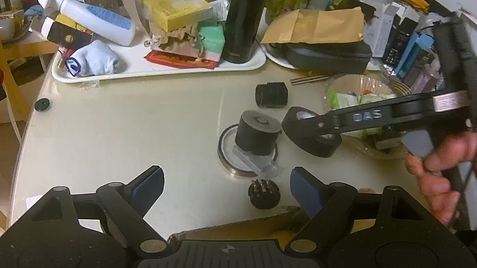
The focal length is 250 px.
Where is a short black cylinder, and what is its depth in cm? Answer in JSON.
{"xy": [271, 95], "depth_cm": 41.1}
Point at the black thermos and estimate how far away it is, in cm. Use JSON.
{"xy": [248, 5], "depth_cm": 42.7}
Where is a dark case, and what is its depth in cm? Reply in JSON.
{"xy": [328, 56], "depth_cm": 46.9}
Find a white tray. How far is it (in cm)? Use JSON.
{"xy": [161, 70], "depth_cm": 43.7}
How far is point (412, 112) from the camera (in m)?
0.151
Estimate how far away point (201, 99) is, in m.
0.422
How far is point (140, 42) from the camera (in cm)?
50.1
